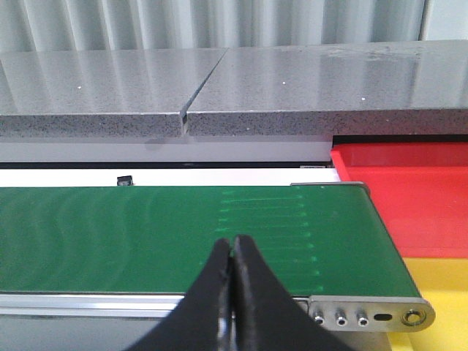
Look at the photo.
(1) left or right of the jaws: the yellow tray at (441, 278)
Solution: right
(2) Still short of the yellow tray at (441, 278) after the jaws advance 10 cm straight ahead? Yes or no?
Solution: yes
